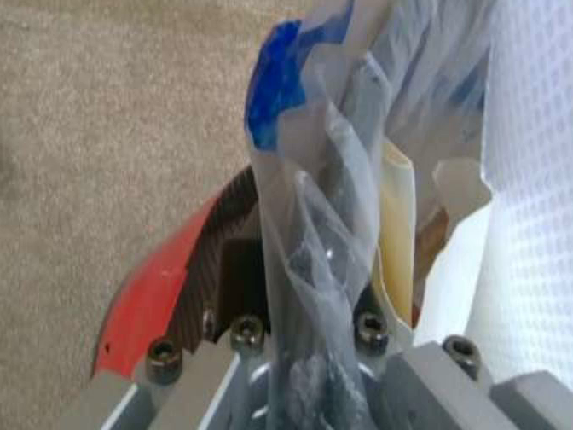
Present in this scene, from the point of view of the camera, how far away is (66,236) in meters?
0.396

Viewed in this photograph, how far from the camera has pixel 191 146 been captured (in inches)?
19.23

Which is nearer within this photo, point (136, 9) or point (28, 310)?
point (28, 310)

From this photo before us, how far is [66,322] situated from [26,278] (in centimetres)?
4.9

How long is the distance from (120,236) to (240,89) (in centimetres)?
21.7

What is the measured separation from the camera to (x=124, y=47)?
0.484 m

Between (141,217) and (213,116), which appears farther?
(213,116)

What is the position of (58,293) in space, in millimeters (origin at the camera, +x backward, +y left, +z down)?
(-378, 220, 57)

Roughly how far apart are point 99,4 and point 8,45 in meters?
0.111

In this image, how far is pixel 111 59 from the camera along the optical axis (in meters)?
0.472

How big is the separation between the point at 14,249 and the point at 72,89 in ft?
0.488

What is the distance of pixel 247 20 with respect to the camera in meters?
0.583

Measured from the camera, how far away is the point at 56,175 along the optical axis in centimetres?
40.8

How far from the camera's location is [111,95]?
459mm

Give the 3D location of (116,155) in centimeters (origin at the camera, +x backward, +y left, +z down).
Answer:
(-44.3, 18.7, -4.9)

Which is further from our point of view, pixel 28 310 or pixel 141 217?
pixel 141 217

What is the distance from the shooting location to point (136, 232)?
43.0 centimetres
